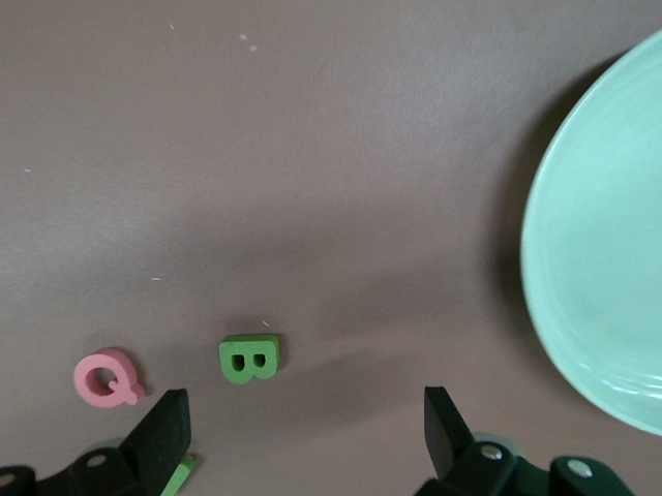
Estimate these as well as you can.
Fingers closer to the small green letter at (249,355) or the pale green plate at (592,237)?
Answer: the small green letter
